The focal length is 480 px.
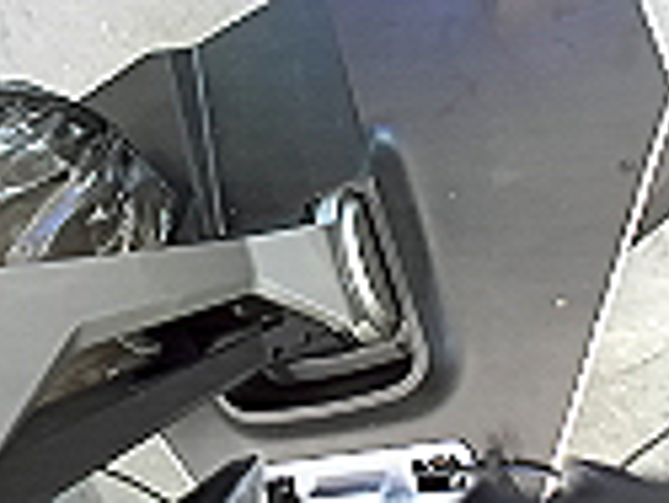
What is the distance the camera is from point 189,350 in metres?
0.246

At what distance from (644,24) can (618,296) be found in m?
0.386

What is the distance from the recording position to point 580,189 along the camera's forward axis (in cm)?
35.1

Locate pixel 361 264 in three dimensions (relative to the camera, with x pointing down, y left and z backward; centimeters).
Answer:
(1.0, -1.9, -34.6)

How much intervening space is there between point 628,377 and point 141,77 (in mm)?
700

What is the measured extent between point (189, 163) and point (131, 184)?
0.157m

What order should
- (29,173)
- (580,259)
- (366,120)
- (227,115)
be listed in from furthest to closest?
1. (227,115)
2. (366,120)
3. (580,259)
4. (29,173)

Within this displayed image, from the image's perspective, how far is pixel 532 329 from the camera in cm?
35.9

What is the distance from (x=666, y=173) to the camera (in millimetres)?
364

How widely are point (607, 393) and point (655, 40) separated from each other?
0.470 metres

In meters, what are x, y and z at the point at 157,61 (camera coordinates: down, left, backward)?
(-0.206, 0.191, -0.528)

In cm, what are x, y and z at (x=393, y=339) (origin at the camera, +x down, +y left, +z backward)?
(7.2, -4.8, -39.2)

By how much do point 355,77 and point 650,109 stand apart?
0.743 feet

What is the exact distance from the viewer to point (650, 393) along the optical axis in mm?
615

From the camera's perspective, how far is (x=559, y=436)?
0.355 meters

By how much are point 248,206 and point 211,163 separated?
6.5 centimetres

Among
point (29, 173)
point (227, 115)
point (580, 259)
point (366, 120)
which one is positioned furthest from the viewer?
point (227, 115)

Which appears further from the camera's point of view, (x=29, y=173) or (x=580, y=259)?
(x=580, y=259)

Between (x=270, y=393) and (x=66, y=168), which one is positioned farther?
(x=270, y=393)

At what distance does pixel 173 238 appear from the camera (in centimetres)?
40.2

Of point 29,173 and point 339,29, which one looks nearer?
point 29,173

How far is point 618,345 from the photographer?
24.52 inches

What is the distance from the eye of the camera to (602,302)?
0.345 meters
